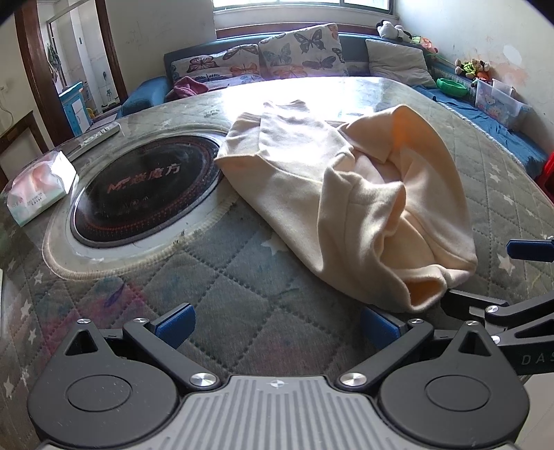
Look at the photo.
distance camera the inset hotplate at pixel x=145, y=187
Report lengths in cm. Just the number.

29.2

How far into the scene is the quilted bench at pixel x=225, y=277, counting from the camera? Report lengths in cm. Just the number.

19.6

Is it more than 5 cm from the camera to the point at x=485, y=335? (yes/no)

yes

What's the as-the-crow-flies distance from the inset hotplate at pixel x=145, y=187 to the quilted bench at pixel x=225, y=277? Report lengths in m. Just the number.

0.187

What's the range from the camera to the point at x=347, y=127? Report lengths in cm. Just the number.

29.2

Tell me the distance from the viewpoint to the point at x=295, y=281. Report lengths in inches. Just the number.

7.5

